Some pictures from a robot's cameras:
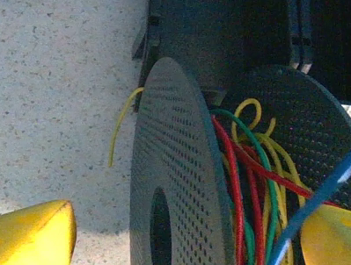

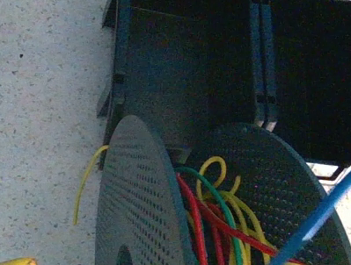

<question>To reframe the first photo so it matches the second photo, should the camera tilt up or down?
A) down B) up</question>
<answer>B) up</answer>
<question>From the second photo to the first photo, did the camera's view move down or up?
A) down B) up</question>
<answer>A) down</answer>
